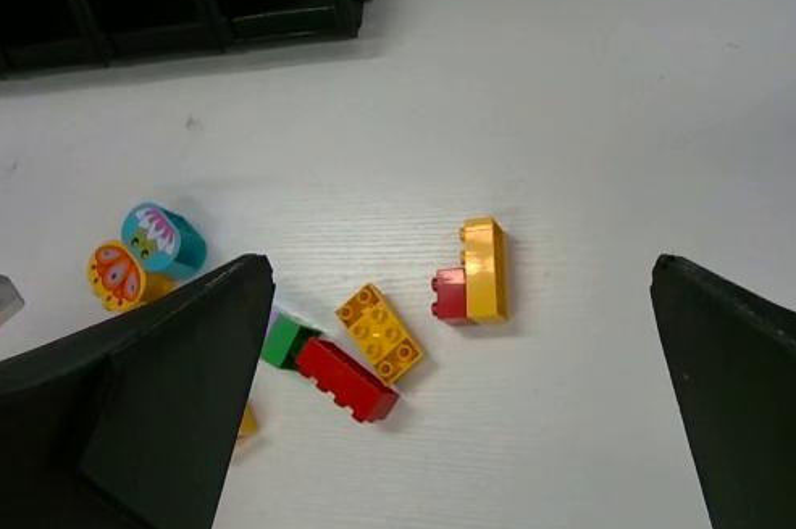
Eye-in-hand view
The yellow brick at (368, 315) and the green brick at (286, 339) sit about 2.2 inches from each other.
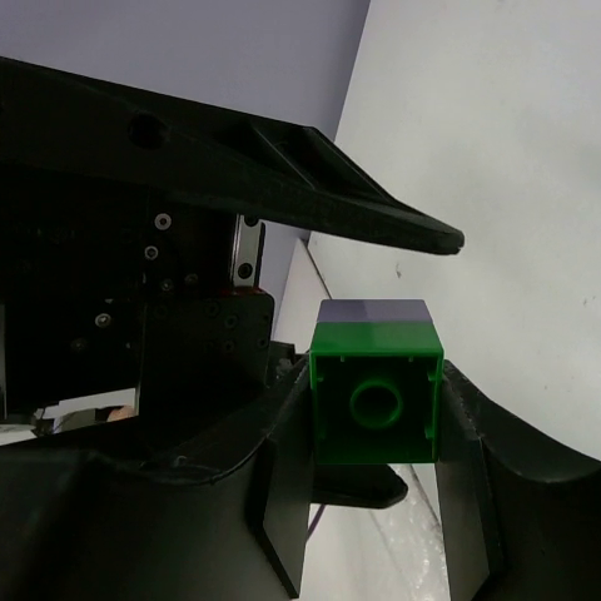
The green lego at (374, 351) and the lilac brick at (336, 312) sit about 1.0 inches from each other.
